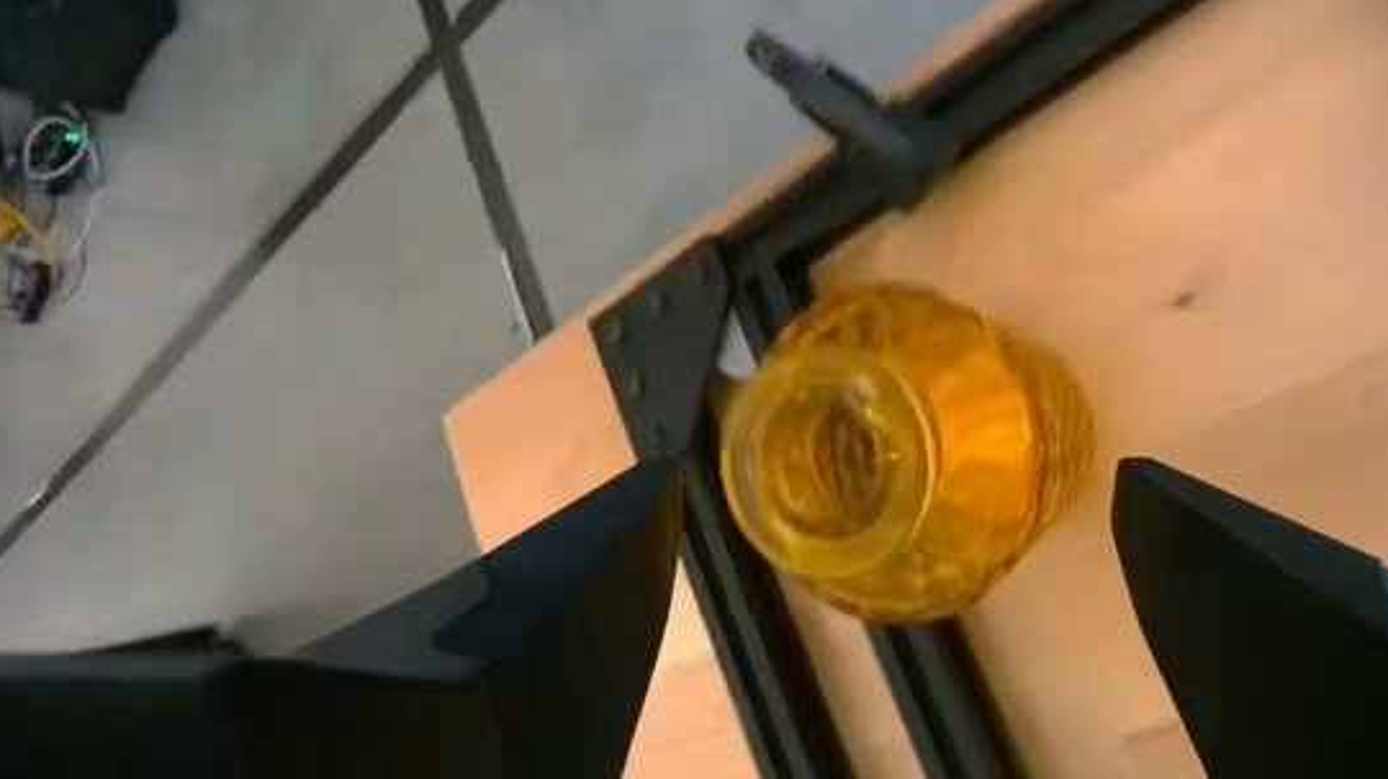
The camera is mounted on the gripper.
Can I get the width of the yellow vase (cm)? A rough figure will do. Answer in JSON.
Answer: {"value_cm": 7}
